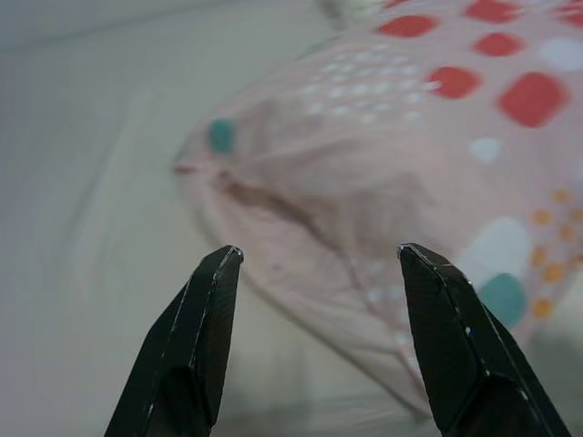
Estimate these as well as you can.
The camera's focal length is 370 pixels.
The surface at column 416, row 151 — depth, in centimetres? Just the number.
31.0
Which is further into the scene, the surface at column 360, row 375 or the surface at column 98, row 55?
surface at column 98, row 55
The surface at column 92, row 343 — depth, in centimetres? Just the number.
39.5
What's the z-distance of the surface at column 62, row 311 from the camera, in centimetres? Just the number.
42.5
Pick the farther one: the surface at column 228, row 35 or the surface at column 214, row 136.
surface at column 228, row 35
